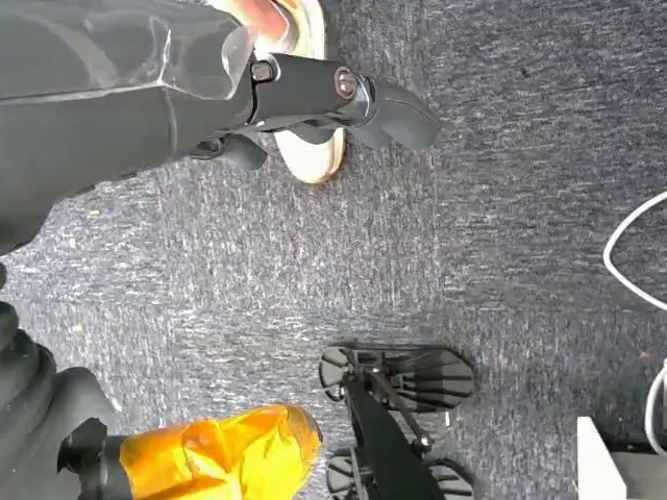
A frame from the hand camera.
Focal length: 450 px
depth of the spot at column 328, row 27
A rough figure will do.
0.65 m

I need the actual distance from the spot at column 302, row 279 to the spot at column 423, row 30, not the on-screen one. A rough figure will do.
0.40 m

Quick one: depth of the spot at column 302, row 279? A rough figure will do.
0.72 m

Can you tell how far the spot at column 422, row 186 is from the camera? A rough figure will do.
0.64 m

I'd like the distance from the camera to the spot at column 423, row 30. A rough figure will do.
0.61 m

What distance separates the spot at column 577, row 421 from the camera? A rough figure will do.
0.62 m

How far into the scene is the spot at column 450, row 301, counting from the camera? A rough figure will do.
0.65 m

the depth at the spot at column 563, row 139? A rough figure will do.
0.58 m

